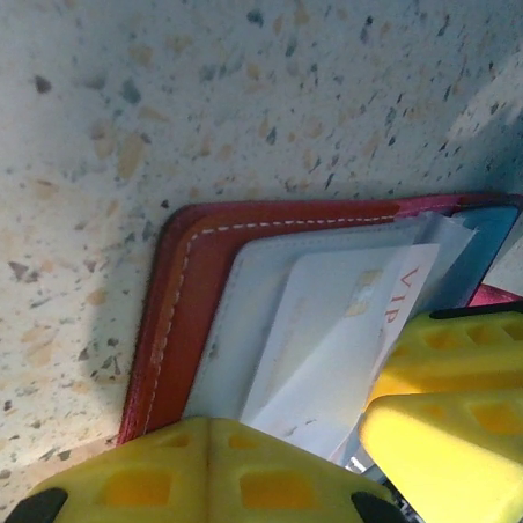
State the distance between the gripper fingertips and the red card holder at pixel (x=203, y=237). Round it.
5 centimeters

